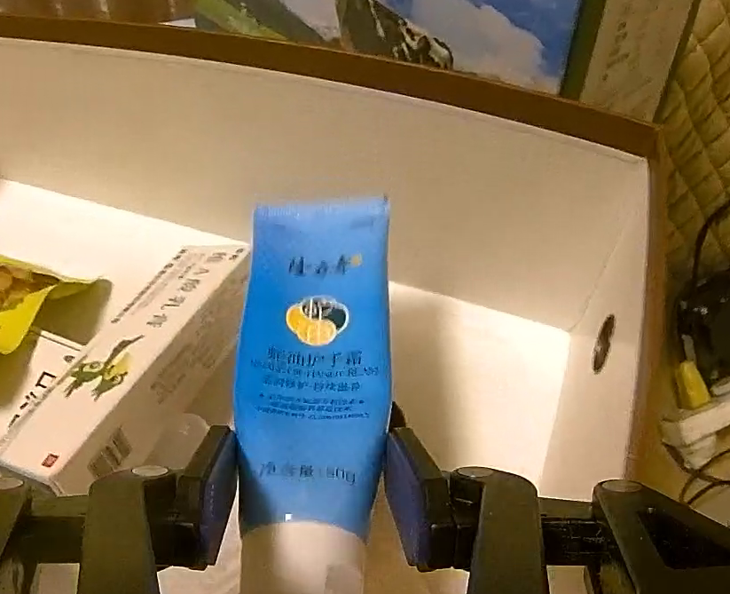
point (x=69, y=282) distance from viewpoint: 268 millimetres
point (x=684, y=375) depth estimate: 587 millimetres
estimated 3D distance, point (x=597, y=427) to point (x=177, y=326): 144 millimetres
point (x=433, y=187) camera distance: 241 millimetres
